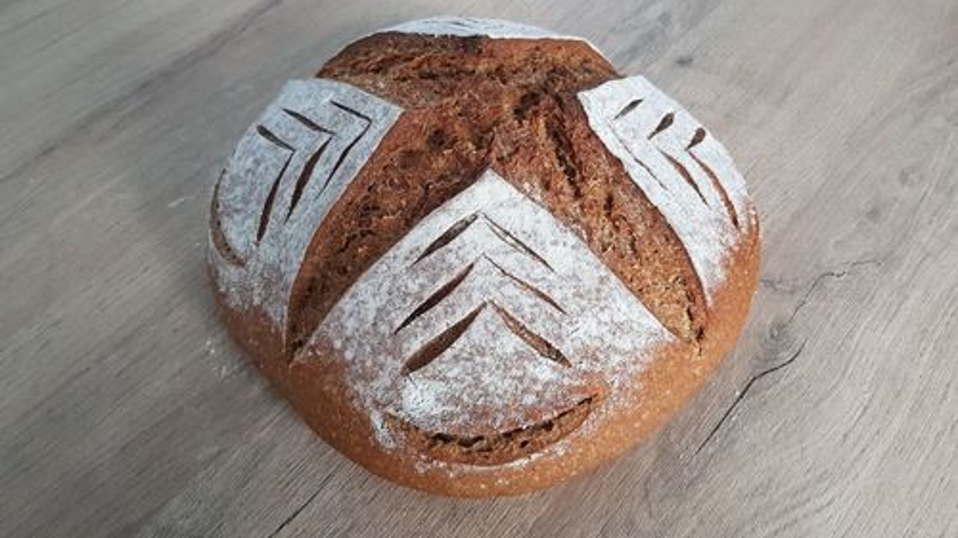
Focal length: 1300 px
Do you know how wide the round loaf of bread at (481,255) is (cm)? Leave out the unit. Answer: 23.5
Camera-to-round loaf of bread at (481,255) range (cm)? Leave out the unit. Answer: 54.3
